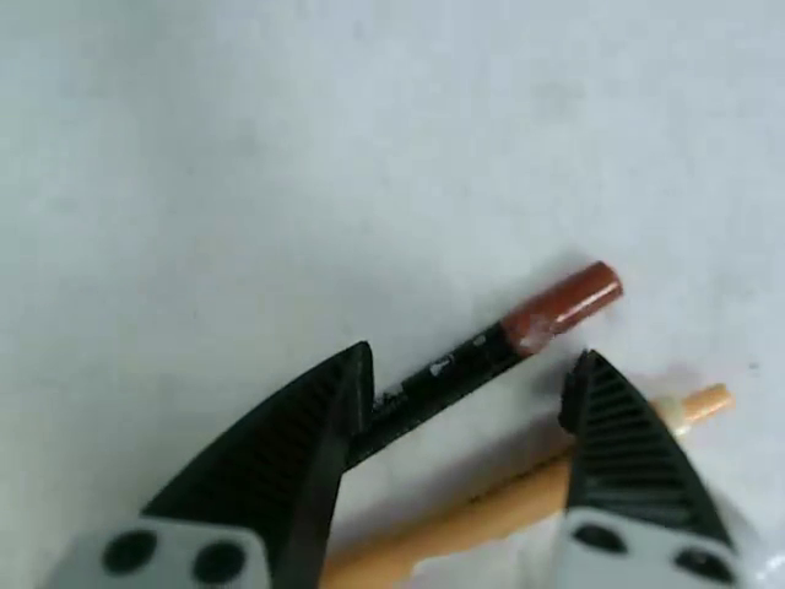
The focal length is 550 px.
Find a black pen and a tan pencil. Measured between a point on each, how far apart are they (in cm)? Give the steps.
Black pen: at (466, 358), depth ~ 14.0 cm
Tan pencil: at (491, 522), depth ~ 13.7 cm
Offset in the image plane ~ 4.0 cm
Depth offset = 14.0 - 13.7 = 0.3 cm
Distance = sqrt(offset in the image plane**2 + depth offset**2) = sqrt(4.0**2 + 0.3**2) = 4.0 cm
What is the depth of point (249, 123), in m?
0.153
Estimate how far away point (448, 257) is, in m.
0.143
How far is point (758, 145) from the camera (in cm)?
13.2
